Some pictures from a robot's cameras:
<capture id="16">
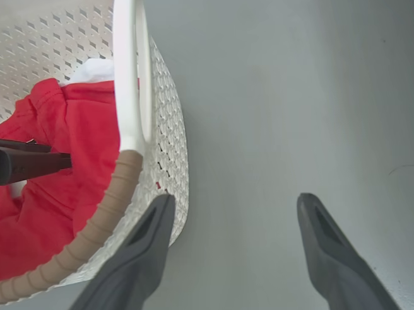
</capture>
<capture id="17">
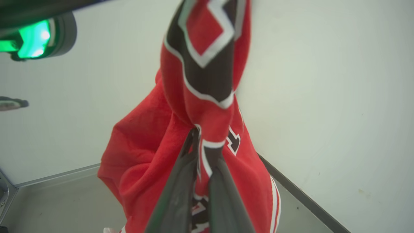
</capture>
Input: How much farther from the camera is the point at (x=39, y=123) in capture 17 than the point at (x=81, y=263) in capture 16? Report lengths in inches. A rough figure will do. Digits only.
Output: 20
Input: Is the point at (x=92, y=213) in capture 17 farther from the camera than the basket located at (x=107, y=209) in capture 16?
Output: Yes
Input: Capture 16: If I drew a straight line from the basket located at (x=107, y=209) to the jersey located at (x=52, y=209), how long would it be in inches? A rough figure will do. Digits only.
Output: 7
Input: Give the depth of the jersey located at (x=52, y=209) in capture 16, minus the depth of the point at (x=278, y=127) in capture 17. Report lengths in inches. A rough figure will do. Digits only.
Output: -16
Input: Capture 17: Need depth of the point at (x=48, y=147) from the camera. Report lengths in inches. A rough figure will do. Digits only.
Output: 27
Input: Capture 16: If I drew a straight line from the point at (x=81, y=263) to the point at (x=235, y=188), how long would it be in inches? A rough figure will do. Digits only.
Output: 6
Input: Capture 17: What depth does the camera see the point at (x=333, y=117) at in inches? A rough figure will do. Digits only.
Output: 19
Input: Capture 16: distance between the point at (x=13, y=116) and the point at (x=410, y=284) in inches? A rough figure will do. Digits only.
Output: 16
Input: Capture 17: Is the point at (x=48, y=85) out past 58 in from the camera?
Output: No
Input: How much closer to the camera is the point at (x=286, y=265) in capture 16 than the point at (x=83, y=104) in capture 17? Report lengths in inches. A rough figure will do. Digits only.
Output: 18
